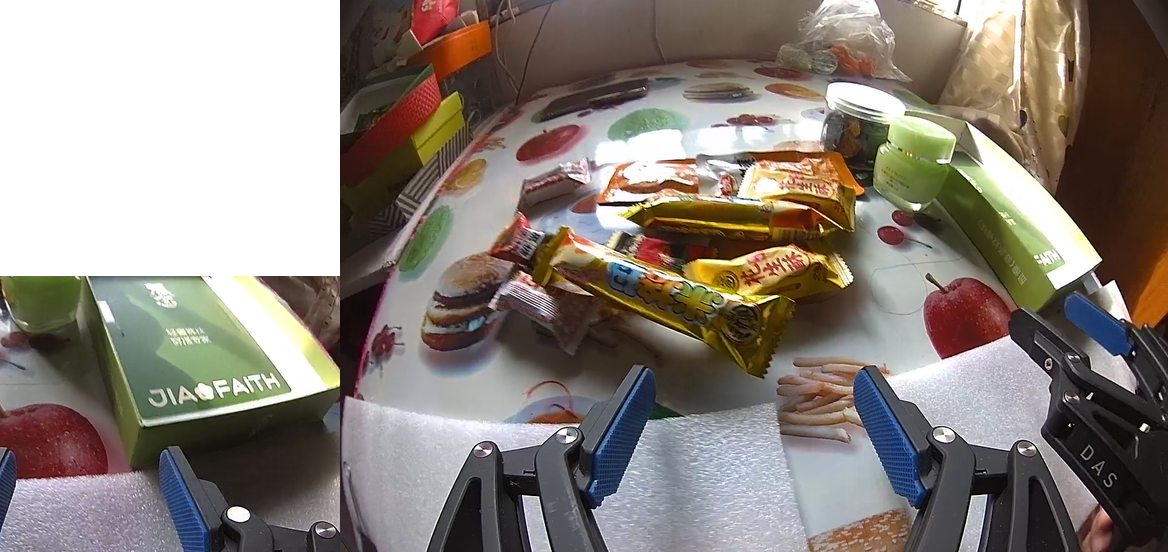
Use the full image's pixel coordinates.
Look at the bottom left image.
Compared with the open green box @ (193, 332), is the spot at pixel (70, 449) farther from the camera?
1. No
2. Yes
1.

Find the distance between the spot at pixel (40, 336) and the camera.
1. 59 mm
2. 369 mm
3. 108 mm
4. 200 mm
4.

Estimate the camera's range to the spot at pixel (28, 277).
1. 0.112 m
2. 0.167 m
2.

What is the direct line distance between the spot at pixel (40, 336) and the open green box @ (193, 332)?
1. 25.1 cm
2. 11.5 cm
2.

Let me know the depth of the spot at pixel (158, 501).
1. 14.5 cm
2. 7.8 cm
1.

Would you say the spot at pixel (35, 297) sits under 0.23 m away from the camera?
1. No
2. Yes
2.

